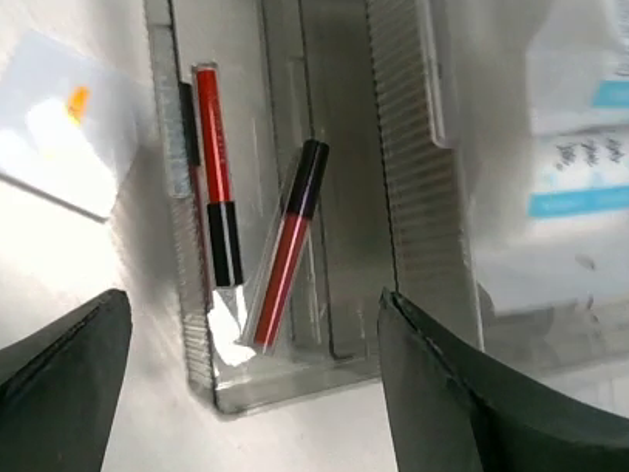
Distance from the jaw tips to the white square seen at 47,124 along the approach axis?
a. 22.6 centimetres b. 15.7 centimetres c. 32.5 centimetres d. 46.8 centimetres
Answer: b.
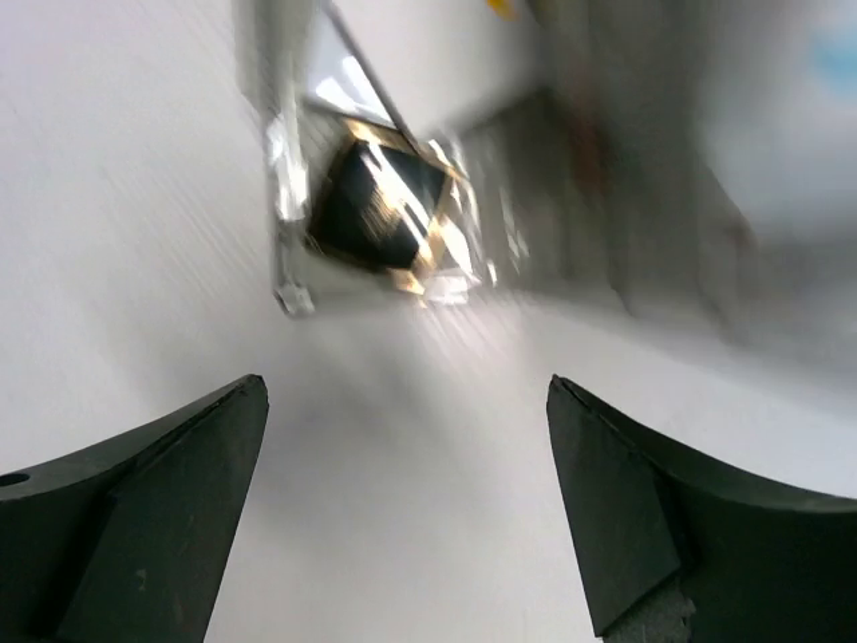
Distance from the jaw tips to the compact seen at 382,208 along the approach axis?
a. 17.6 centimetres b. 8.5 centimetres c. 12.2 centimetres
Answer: c.
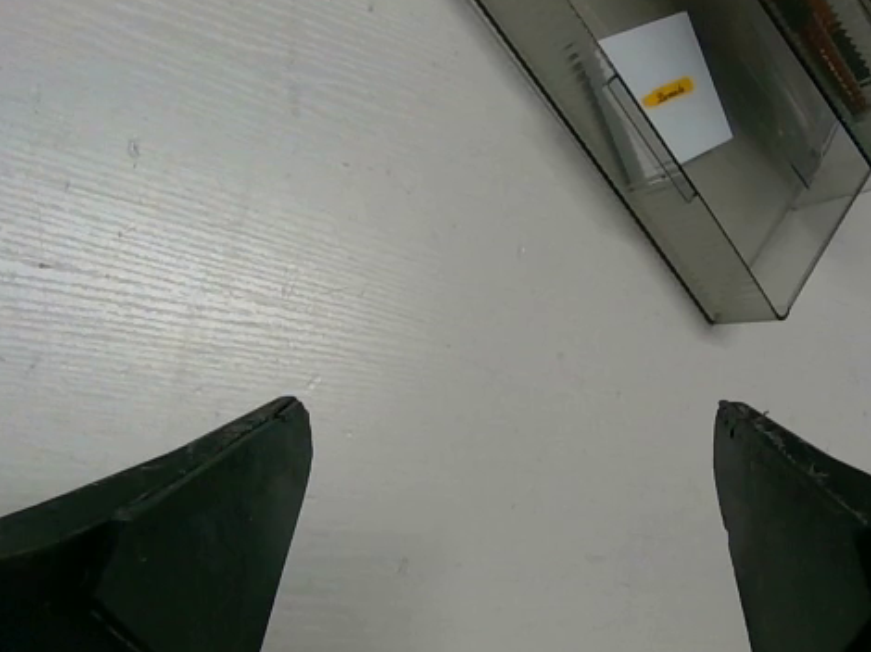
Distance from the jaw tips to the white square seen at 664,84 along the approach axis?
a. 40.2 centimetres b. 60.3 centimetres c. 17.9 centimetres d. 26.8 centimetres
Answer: d.
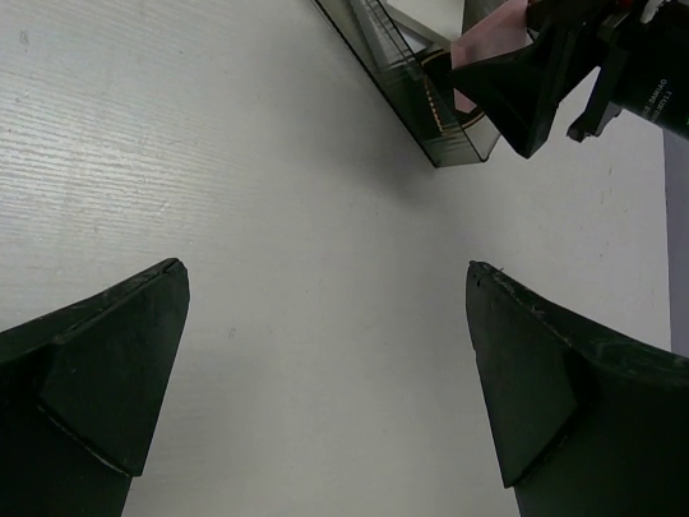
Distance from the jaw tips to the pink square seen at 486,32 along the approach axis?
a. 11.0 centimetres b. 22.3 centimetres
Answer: b.
